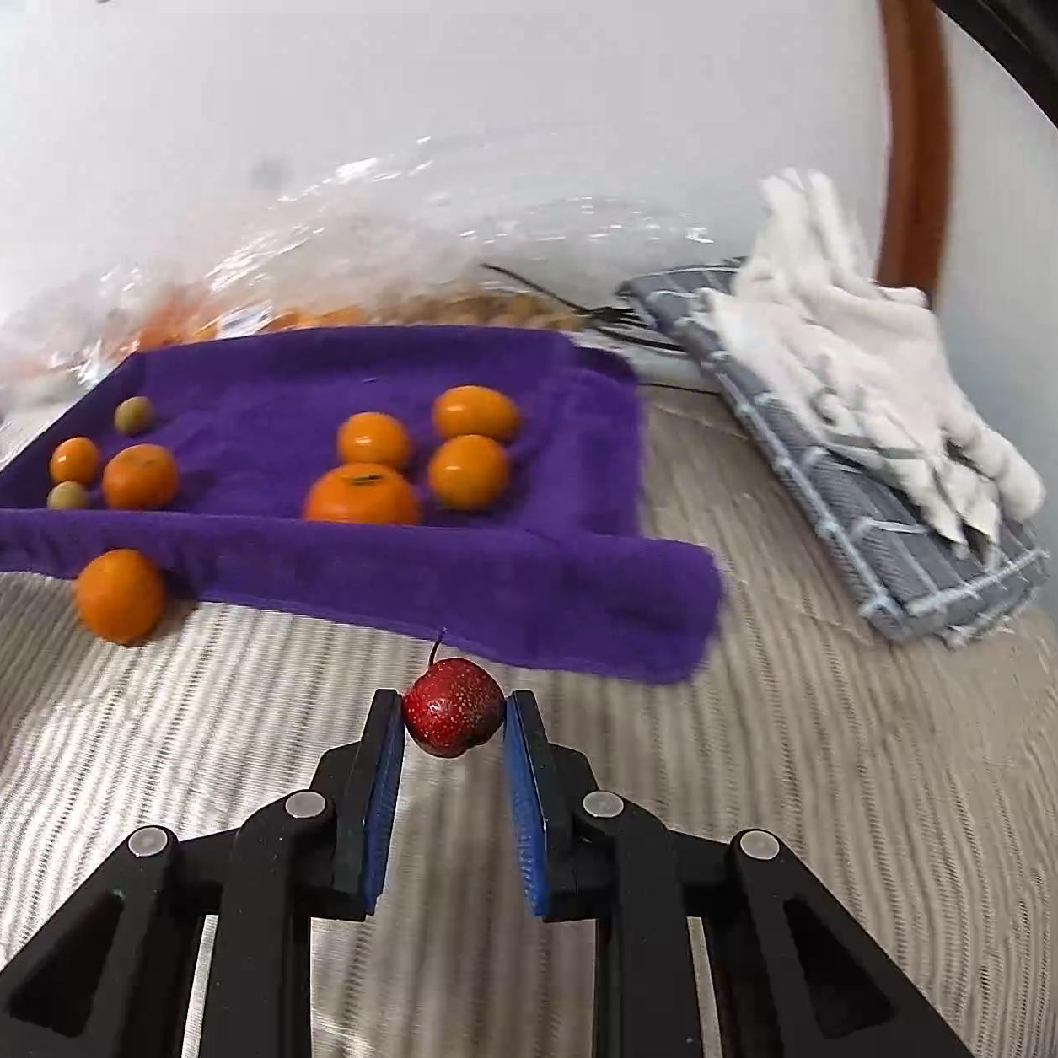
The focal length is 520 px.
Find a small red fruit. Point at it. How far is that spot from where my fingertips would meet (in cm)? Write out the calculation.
Where the fingertips would meet: at (457, 717), depth ≈ 12.9 cm
Small red fruit: at (450, 709), depth ≈ 10.9 cm
Ahead = object depth - fingertip depth = 10.9 - 12.9 = -2.0 cm
Right of the fingertips ≈ -0.2 cm
Down from the fingertips ≈ -0.8 cm
Total distance = sqrt(ahead^2 + right^2 + down^2) = sqrt((-2.0)^2 + (-0.2)^2 + (-0.8)^2) = 2.2 cm
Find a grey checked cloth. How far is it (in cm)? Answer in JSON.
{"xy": [891, 540], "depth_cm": 16.5}
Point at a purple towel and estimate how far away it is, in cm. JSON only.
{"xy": [309, 561], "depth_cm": 17.4}
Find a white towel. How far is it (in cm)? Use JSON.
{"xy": [857, 338], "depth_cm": 18.7}
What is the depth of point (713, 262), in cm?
32.0
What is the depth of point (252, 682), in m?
0.169
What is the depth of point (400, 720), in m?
0.105
